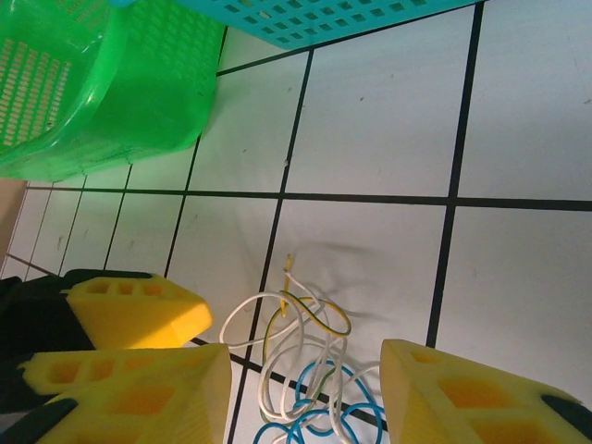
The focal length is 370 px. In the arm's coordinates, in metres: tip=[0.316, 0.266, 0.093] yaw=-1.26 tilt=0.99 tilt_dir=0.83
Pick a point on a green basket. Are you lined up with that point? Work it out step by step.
Green basket: pixel (107, 85)
Spot straight below the gripper: (418, 358)
Gap right in the image ≈ -0.114 m
Gap up in the image ≈ 0.139 m
Image right, in the arm's axes = (cos(yaw), sin(yaw)) = (cos(-1.26), sin(-1.26)) = (0.306, -0.952)
Image up, in the arm's axes = (-sin(yaw), cos(yaw)) = (0.952, 0.306)
Move = gap right × image right + gap up × image up = -0.114 × (0.306, -0.952) + 0.139 × (0.952, 0.306) = (0.097, 0.151) m
New position = tip + move = (0.316, 0.266) + (0.097, 0.151) = (0.413, 0.417) m
Length of the move = √(0.097² + 0.151²) = 0.179 m
Lined up (within 0.02 m)? 0.179 ≥ 0.02, so no
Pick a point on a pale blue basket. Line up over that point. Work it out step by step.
Pale blue basket: pixel (289, 23)
Spot straight below the gripper: (418, 358)
Gap right in the image ≈ -0.034 m
Gap up in the image ≈ 0.175 m
Image right, in the arm's axes = (cos(yaw), sin(yaw)) = (cos(-1.26), sin(-1.26)) = (0.306, -0.952)
Image up, in the arm's axes = (-sin(yaw), cos(yaw)) = (0.952, 0.306)
Move = gap right × image right + gap up × image up = -0.034 × (0.306, -0.952) + 0.175 × (0.952, 0.306) = (0.156, 0.086) m
New position = tip + move = (0.316, 0.266) + (0.156, 0.086) = (0.472, 0.352) m
Length of the move = √(0.156² + 0.086²) = 0.178 m
Lined up before moving (within 0.02 m)? 0.178 ≥ 0.02, so no
